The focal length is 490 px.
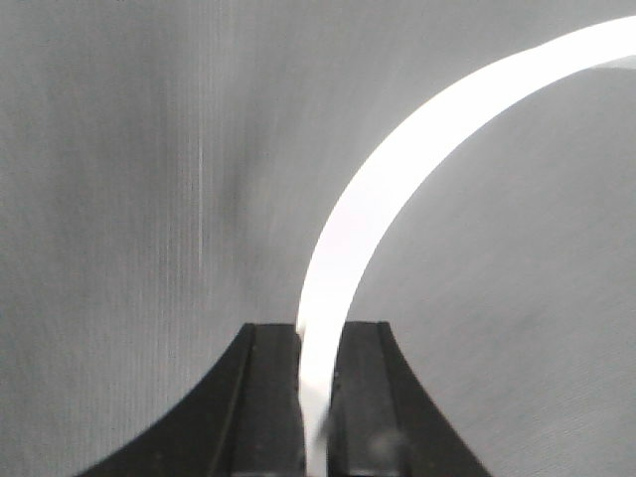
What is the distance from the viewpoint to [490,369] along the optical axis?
0.236 meters

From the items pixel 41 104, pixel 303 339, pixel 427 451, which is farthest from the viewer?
pixel 41 104

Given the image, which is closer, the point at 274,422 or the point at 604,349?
the point at 274,422

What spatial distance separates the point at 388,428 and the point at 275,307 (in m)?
0.154

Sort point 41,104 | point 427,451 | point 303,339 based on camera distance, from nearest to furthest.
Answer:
point 427,451 → point 303,339 → point 41,104

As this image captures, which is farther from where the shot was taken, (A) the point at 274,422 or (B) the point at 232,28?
(B) the point at 232,28

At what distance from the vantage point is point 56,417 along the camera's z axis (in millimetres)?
221

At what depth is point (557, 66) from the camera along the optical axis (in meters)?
0.111

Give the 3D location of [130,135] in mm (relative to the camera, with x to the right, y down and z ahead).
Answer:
(-82, -38, 230)

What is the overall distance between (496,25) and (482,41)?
1.1 cm

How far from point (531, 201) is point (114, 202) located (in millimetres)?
200

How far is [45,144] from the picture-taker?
0.227 m

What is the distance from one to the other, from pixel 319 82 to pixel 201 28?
62 millimetres

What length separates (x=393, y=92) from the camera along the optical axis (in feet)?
0.791

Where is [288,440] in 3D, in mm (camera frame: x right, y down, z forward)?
(-3, 37, 81)

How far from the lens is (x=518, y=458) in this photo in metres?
0.234

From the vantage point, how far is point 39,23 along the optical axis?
0.751 ft

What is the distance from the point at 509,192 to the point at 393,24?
0.330 ft

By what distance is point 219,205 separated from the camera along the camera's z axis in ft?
0.759

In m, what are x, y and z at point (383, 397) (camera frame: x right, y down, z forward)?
(0.014, 0.032, 0.087)

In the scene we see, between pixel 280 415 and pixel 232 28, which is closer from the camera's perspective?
pixel 280 415

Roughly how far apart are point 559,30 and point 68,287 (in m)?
0.270

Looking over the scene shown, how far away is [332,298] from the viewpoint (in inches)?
4.19
